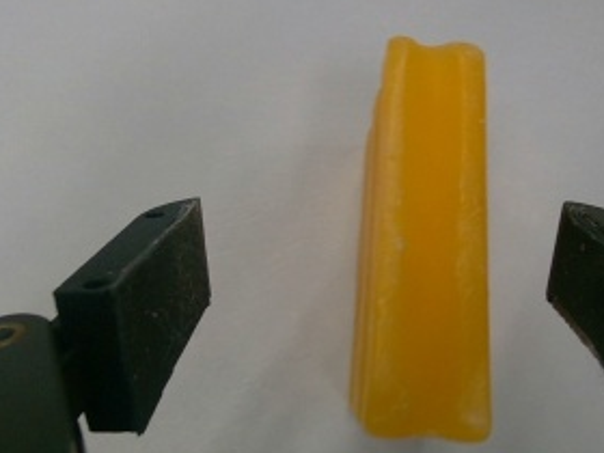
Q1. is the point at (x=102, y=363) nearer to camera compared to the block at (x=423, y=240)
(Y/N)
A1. Y

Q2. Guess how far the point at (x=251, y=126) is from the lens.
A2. I'd estimate 0.206m.

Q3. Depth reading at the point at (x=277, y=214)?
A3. About 0.194m from the camera.

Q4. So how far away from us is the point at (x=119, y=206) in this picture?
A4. 0.197m from the camera.

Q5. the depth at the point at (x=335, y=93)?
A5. Looks like 0.209m.

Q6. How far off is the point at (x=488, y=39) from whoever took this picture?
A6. Looks like 0.214m.

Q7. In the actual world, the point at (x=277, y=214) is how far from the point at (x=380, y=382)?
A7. It's about 0.095m.

